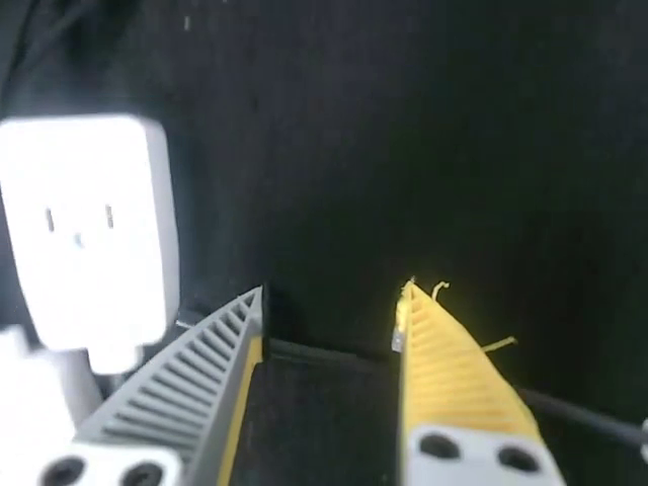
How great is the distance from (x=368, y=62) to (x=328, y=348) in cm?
8.3

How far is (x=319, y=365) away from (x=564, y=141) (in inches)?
3.76

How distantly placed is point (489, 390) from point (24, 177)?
0.109 m

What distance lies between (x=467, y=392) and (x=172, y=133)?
97 mm

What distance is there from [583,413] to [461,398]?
3.39 inches

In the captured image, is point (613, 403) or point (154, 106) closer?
point (154, 106)

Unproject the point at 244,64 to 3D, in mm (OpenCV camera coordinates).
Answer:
(-18, -45, 121)

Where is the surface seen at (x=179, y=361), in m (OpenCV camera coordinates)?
(-0.028, 0.026, 0.096)

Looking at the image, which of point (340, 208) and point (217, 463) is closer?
point (217, 463)

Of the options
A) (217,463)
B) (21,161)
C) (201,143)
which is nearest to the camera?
(217,463)

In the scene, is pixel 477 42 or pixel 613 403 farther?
pixel 613 403

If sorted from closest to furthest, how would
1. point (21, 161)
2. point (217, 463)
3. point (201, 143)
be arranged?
point (217, 463) → point (21, 161) → point (201, 143)

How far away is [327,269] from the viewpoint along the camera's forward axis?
13.6 centimetres

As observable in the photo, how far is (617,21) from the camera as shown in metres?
0.118

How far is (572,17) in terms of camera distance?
118 millimetres

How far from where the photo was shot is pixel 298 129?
12.5 centimetres

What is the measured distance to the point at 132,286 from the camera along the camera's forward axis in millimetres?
117

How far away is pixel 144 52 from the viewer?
4.74 inches

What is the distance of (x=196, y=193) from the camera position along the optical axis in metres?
0.130

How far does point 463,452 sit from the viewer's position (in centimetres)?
6.9

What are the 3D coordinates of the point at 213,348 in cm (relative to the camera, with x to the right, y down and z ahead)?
(-2.2, 2.5, 10.3)

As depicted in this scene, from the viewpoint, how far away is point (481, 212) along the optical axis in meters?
0.131

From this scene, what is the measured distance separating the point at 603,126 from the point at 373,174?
0.207 ft
